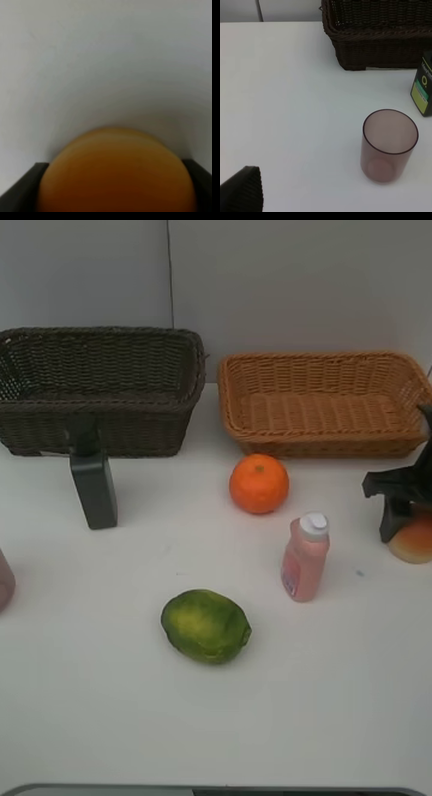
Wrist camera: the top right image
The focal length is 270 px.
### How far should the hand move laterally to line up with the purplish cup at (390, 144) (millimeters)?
Right by 70 mm.

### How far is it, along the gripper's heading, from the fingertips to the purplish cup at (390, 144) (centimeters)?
About 23.9 cm.

